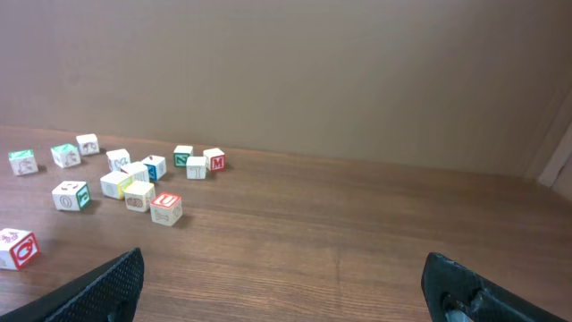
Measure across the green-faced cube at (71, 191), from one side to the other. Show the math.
Actual size ≈ 4.1 cm
Edge pixels: (71, 181), (71, 210)
Size in pixels = 210 - 181 = 29 px
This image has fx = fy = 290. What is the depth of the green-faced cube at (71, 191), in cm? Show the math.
Distance = focal length · actual size / size in pixels = 290 · 4.1 / 29 = 41.0 cm
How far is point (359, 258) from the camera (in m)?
0.36
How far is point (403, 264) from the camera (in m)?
0.36
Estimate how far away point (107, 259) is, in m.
0.33
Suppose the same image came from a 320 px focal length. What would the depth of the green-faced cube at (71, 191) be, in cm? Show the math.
Distance = focal length · actual size / size in pixels = 320 · 4.1 / 29 = 45.2 cm
